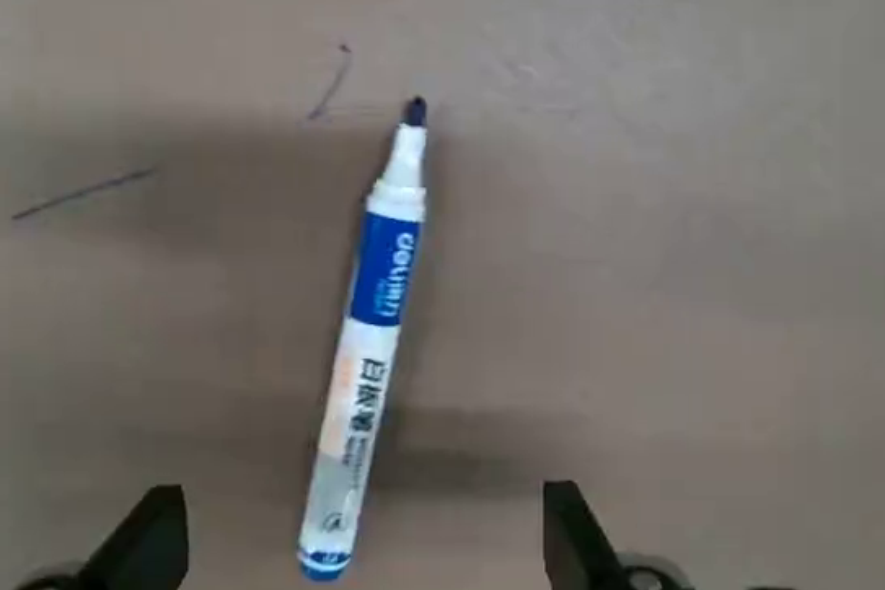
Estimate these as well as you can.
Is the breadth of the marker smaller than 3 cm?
Yes.

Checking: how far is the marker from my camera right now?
Roughly 16.5 cm.

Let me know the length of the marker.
Roughly 13.6 cm.

